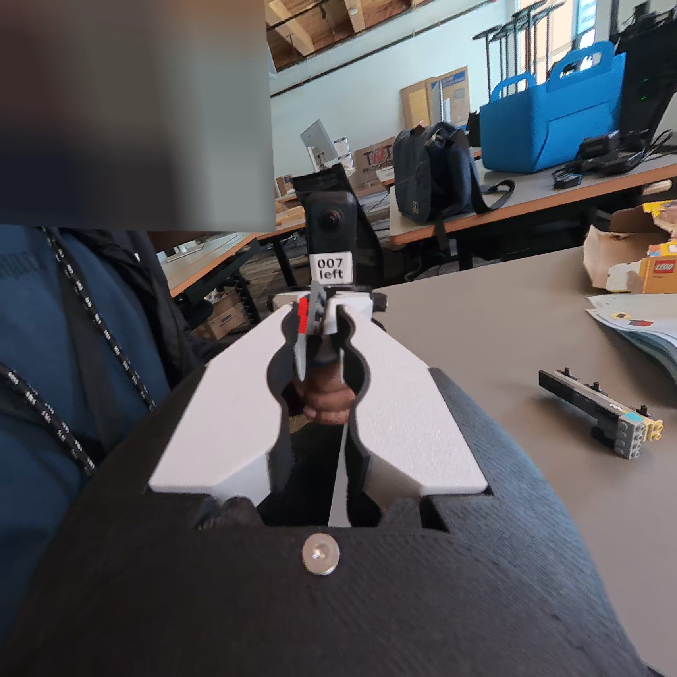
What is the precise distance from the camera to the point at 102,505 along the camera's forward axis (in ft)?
0.190

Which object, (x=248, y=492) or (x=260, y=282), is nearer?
(x=248, y=492)

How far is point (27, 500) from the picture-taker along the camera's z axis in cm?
15.1

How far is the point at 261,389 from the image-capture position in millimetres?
86

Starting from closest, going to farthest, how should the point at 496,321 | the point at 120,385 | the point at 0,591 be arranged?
the point at 0,591, the point at 120,385, the point at 496,321

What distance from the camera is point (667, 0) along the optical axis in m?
3.053

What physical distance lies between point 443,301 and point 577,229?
2.715 feet

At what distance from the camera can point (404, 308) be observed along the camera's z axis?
0.518 meters

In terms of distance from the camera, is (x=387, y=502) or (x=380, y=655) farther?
(x=387, y=502)

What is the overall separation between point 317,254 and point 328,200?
0.047 metres

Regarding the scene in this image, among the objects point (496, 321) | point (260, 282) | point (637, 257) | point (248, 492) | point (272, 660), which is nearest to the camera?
point (272, 660)

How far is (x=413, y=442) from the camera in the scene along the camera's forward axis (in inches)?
2.95

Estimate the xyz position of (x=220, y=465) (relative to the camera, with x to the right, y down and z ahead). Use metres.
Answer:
(-0.025, 0.027, 0.066)

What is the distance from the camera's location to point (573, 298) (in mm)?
416

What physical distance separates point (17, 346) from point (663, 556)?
37.8 cm

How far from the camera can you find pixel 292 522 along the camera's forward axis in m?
0.257

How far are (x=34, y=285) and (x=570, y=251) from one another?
2.168 feet

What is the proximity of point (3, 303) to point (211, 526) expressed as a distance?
20.8cm

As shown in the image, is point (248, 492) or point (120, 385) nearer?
point (248, 492)

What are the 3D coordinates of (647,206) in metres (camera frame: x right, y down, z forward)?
(0.429, -0.186, 0.468)

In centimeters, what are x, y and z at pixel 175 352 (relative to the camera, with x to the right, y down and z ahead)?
(-13.8, 1.2, 26.4)

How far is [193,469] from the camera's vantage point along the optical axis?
6.5cm

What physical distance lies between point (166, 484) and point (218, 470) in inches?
0.40
